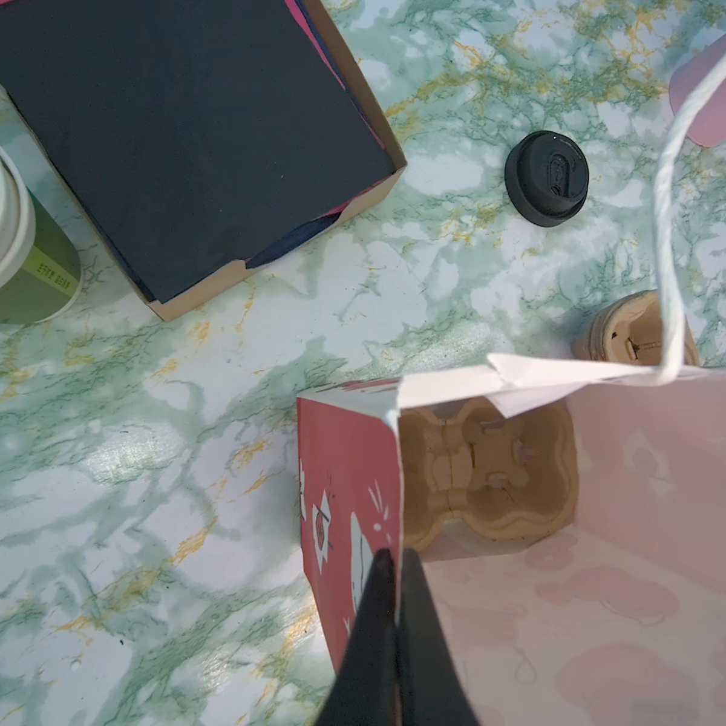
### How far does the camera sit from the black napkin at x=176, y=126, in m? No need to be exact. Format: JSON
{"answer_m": 0.27}

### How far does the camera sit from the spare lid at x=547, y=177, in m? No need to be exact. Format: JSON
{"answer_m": 0.40}

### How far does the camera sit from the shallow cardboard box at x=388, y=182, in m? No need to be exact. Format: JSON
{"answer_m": 0.33}

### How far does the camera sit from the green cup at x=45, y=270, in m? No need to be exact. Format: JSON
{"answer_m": 0.22}

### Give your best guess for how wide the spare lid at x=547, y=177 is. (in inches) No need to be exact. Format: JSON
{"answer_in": 4}

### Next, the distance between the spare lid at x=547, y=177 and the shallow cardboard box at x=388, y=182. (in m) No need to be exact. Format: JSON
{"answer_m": 0.18}

